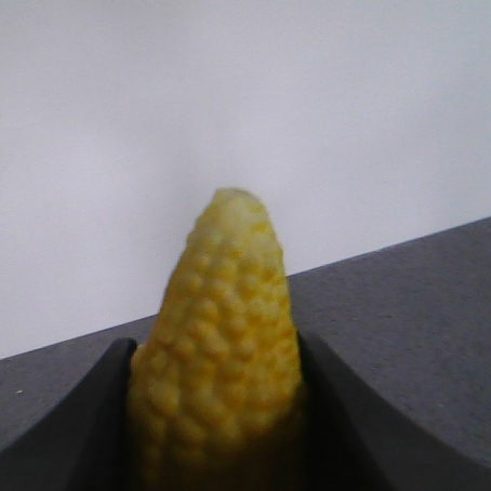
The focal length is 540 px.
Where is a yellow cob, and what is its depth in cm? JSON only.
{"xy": [216, 386], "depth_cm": 9.1}
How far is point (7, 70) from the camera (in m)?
0.40
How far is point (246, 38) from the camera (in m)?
0.42
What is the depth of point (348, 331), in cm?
57.2
